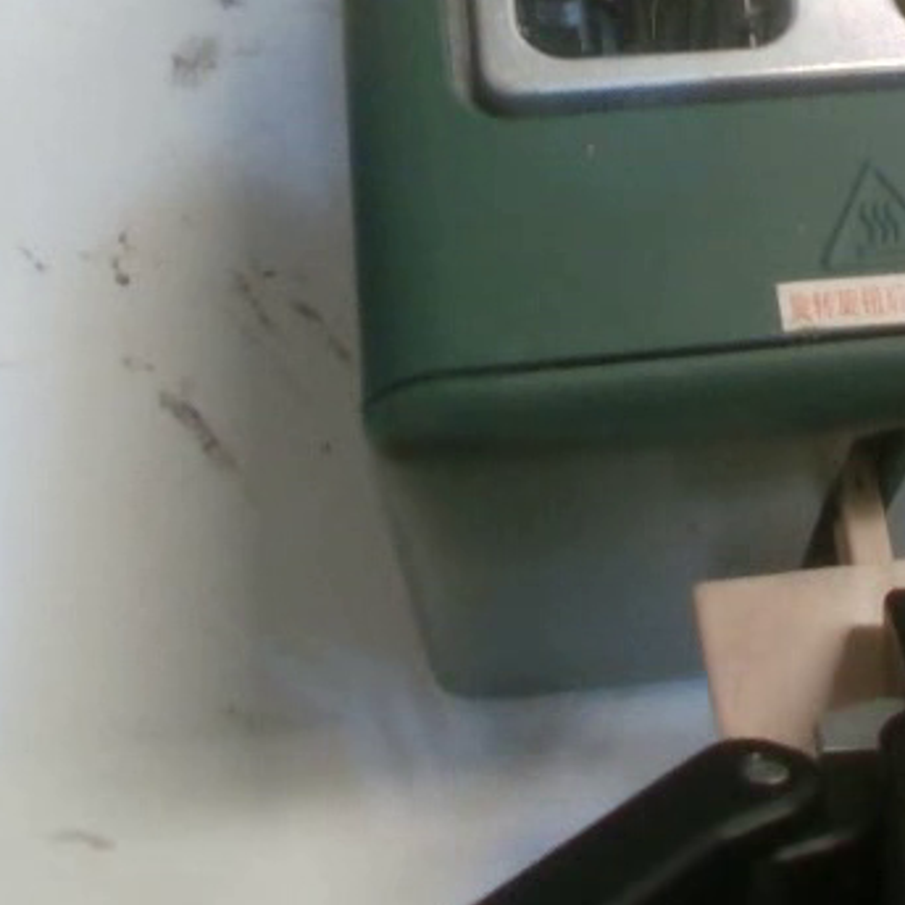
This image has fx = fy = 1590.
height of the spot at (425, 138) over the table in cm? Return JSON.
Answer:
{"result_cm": 16.0}
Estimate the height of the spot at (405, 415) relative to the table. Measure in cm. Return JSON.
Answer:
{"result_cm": 15.5}
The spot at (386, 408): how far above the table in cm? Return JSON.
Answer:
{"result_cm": 15.5}
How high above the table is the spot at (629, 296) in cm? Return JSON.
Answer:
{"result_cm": 16.0}
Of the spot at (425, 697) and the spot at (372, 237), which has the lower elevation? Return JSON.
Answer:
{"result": "spot at (425, 697)"}
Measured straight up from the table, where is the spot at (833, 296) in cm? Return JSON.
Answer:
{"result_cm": 16.0}
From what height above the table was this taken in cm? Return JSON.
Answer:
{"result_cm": 32.6}
